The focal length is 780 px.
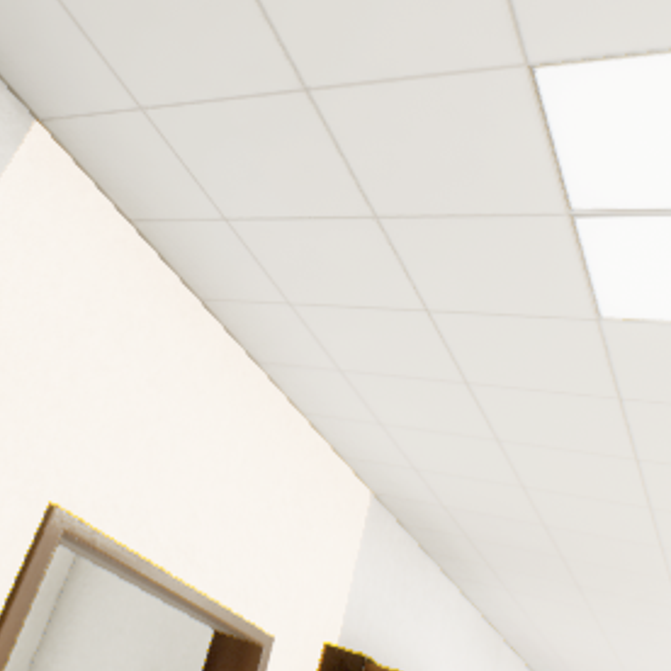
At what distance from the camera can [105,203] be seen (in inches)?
96.3

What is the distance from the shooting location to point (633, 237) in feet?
6.46

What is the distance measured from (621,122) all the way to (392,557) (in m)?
3.66

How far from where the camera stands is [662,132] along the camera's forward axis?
1633mm

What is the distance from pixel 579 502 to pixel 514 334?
1463 mm

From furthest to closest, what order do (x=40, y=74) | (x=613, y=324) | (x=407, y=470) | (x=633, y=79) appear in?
(x=407, y=470)
(x=613, y=324)
(x=40, y=74)
(x=633, y=79)

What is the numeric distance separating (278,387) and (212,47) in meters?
2.04

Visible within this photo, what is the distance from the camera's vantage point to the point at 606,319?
2.34m

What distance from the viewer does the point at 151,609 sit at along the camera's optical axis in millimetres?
9696

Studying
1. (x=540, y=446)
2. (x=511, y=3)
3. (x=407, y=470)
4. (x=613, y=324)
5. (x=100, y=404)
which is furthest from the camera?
(x=407, y=470)

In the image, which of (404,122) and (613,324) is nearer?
(404,122)

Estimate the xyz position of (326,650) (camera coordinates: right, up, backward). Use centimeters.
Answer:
(-7, -144, -406)

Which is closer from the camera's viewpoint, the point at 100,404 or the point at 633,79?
the point at 633,79

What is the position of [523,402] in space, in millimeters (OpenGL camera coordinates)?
(656, -207, -2981)

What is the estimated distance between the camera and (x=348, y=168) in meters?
1.99

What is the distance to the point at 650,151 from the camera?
1692 millimetres

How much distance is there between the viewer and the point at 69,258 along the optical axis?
91.6 inches

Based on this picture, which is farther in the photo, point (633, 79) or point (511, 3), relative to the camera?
point (633, 79)

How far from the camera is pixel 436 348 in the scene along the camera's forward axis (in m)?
2.79

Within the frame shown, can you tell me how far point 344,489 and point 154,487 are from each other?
1.59 m

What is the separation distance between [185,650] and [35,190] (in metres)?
8.14

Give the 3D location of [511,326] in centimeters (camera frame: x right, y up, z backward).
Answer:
(53, 5, -252)

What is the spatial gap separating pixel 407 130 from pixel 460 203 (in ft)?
0.95
